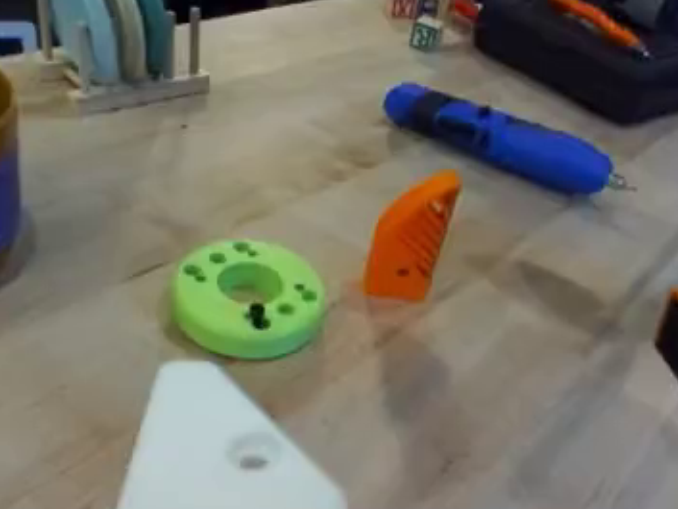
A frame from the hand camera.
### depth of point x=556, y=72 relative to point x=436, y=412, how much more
About 0.406 m

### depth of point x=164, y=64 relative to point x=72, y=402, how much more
About 0.255 m

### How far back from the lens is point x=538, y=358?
About 0.425 m

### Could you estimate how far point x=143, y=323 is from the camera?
About 0.391 m

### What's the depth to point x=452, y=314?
About 0.445 m

